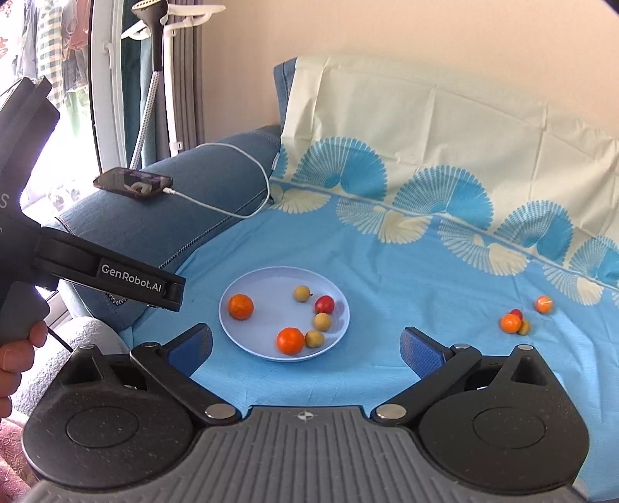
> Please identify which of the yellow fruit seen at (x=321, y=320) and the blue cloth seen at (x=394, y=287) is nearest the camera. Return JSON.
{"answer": "yellow fruit"}
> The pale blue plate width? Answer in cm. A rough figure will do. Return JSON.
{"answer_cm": 20}
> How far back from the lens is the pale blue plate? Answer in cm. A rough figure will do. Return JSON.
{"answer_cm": 49}
